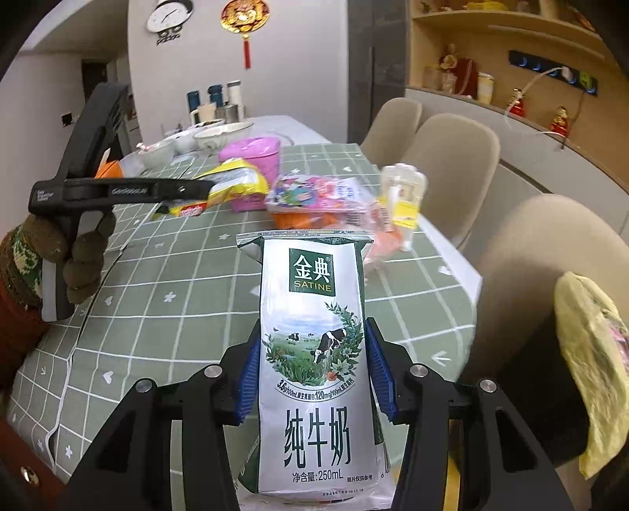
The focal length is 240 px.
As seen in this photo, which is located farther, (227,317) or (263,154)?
(263,154)

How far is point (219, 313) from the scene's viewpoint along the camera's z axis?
0.209 metres

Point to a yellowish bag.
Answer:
(590, 354)

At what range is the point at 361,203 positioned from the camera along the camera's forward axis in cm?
25.4

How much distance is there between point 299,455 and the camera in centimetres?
7.5

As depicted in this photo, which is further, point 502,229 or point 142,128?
point 142,128

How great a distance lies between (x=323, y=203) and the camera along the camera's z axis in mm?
254

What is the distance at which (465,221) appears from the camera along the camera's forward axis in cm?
66.7

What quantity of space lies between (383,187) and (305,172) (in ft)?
0.638

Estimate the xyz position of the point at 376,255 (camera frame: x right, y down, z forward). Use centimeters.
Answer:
(5.8, -0.9, 22.5)

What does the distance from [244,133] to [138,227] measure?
0.380 meters

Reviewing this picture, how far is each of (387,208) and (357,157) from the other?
30.0 cm

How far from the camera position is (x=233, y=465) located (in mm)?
113

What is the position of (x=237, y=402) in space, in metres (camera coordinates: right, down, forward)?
(-0.025, 0.045, 0.067)

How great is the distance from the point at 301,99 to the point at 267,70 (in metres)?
0.387

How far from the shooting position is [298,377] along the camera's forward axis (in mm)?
95

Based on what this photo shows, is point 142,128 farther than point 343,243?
Yes

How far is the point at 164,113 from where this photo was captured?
142.6 cm
